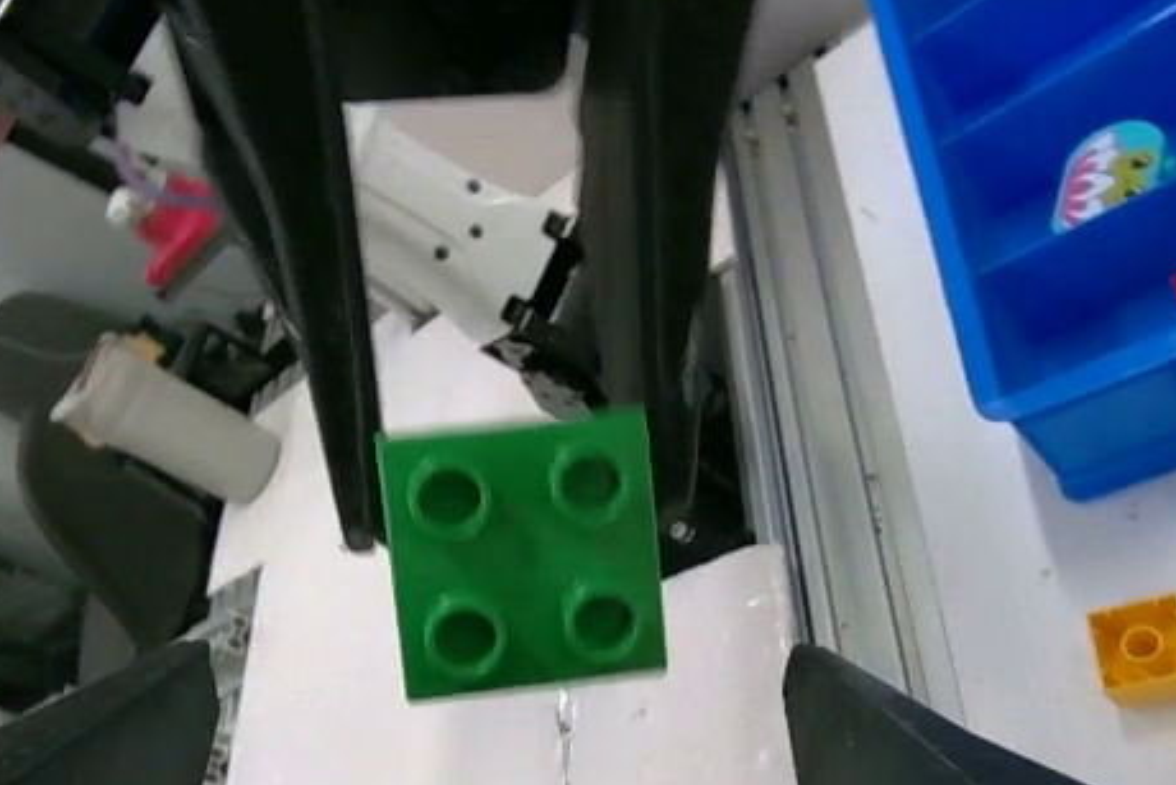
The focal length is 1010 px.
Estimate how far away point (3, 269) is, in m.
2.715
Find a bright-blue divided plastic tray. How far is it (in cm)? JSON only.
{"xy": [1029, 39], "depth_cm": 49.5}
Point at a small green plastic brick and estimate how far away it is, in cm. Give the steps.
Position in the image: (522, 525)
Edge pixels: (391, 570), (655, 540)
Size in the image = sqrt((655 - 391)^2 + (570 - 540)^2) = 266 px
Physical size: about 3.1 cm
Distance = focal length * physical size / size in the image = 1010 * 3.1 / 266 = 11.8 cm
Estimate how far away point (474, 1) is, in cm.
14.9
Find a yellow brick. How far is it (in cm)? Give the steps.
Position in the image: (1146, 640)
Edge pixels: (1139, 601), (1162, 701)
Size in the image = sqrt((1162 - 1139)^2 + (701 - 601)^2) = 103 px
Physical size: about 3.5 cm
Distance = focal length * physical size / size in the image = 1010 * 3.5 / 103 = 34.3 cm
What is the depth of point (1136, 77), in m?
0.424
